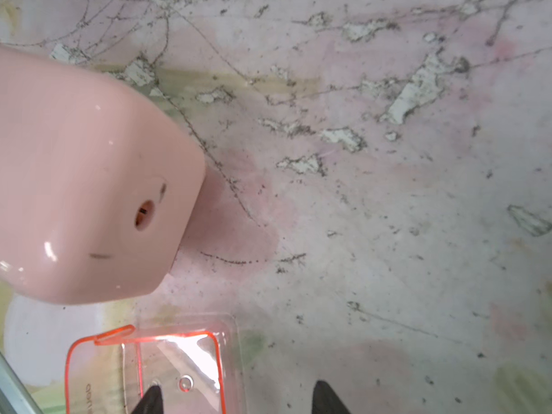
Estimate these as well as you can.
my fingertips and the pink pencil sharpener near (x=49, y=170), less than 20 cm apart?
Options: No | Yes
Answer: Yes
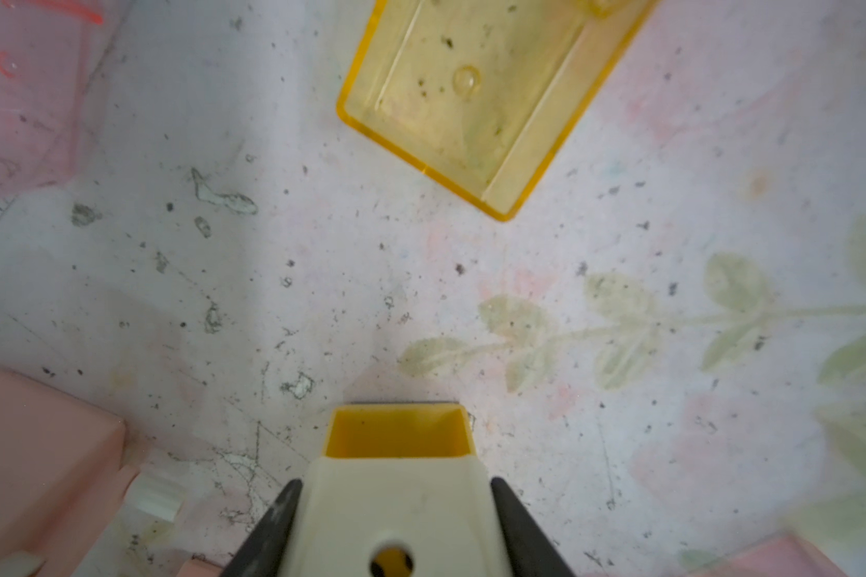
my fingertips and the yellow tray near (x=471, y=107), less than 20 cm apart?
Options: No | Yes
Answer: Yes
